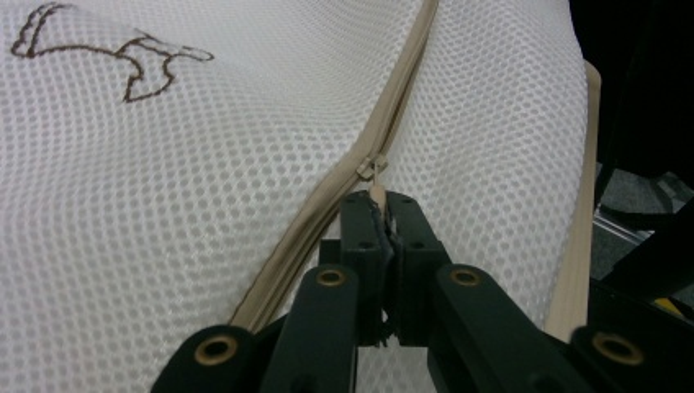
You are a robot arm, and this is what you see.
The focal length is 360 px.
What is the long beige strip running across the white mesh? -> A zipper
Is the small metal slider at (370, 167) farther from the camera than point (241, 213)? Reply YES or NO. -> YES.
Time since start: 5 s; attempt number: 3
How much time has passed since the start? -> 5 seconds have passed since the start.
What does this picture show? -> A black gripper holds the pull tab of a beige zipper on a white mesh fabric item with brown stitching.
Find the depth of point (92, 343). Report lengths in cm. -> 9.4 centimeters.
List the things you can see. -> Mesh fabric, zipper, stitched design, black gripper
